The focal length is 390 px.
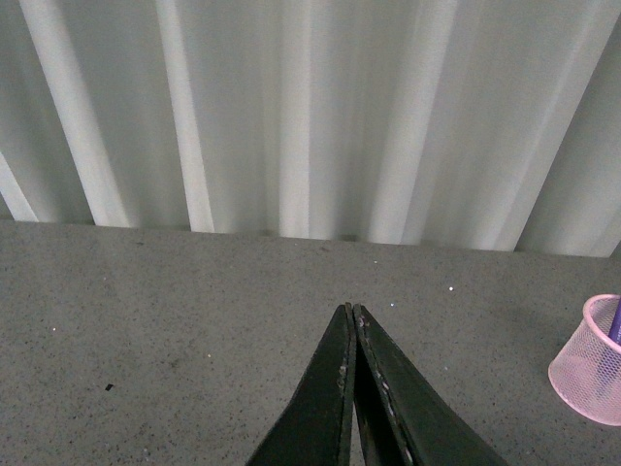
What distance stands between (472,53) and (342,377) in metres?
0.509

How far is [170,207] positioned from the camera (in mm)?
638

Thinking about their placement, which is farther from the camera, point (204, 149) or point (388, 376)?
point (204, 149)

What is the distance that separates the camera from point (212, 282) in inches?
20.67

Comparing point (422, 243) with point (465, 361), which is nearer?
point (465, 361)

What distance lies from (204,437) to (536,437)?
0.303 metres

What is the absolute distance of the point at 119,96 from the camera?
1.721 feet

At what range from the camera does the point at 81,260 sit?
21.85 inches

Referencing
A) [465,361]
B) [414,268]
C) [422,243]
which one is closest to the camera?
[465,361]

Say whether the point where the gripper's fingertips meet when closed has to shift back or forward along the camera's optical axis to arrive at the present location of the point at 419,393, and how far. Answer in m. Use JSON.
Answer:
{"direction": "back", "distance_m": 0.034}

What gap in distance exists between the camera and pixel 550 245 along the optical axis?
2.073ft

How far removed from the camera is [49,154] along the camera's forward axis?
0.594m

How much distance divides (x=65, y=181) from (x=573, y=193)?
2.629ft

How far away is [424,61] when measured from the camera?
459 mm

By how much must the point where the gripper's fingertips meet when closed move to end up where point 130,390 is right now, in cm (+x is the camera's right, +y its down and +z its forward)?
(-18.5, 12.8, 27.6)

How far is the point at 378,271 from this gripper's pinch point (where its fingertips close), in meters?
0.474

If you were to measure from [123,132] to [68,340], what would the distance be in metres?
0.293

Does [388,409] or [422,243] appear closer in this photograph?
[388,409]

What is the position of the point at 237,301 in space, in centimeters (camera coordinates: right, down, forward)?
(-9.3, 8.0, 49.6)

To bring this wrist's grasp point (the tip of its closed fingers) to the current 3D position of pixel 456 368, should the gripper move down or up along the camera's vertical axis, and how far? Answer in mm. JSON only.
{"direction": "down", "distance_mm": 119}

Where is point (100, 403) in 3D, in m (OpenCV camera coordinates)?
(-0.199, 0.156, 0.364)

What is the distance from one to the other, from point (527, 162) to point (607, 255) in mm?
245

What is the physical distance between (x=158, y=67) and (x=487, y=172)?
1.572 feet

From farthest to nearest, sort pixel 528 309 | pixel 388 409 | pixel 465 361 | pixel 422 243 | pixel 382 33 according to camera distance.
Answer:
pixel 422 243 → pixel 528 309 → pixel 382 33 → pixel 465 361 → pixel 388 409

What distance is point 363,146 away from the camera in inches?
21.90

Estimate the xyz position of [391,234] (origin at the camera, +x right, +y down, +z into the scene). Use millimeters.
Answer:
(128, -7, 611)

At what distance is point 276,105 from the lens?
0.516 metres
